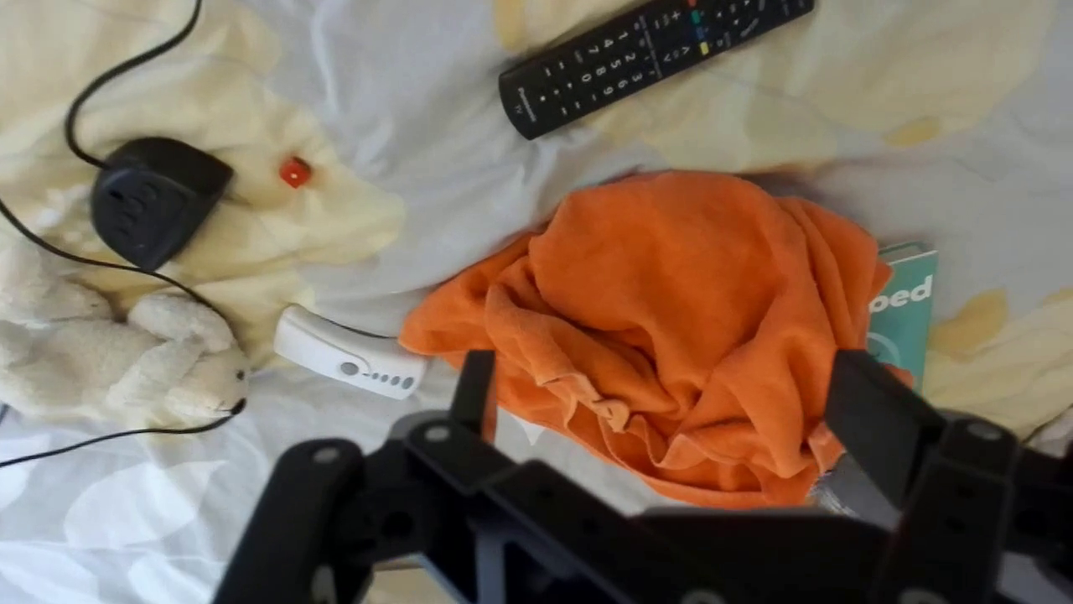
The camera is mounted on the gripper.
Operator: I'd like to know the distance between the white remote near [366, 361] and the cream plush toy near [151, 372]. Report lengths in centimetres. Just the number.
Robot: 16.1
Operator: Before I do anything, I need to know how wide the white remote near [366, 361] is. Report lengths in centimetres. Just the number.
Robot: 4.5
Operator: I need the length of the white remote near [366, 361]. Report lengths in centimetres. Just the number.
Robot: 12.7
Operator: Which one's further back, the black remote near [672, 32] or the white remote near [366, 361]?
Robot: white remote
